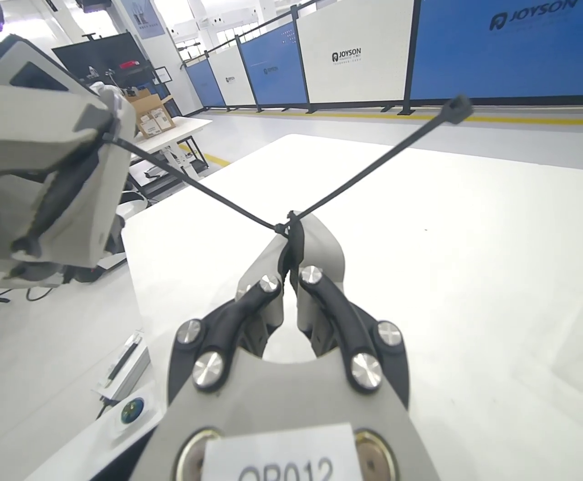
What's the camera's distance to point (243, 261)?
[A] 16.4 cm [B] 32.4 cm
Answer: B
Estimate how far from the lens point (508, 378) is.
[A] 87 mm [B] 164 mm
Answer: B
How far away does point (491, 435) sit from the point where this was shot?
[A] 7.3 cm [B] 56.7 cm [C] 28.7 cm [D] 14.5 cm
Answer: D
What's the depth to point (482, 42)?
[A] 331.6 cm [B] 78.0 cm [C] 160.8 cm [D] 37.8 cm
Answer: C
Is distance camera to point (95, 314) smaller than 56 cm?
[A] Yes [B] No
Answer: B
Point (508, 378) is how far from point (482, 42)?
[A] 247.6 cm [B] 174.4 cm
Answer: A
